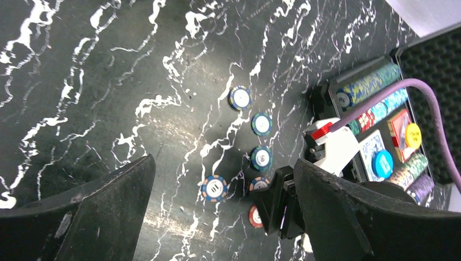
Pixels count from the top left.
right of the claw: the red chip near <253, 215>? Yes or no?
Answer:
yes
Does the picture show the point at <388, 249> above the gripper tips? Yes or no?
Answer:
no
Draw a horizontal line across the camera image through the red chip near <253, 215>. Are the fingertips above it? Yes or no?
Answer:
yes
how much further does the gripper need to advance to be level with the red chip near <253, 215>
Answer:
approximately 6.0 centimeters
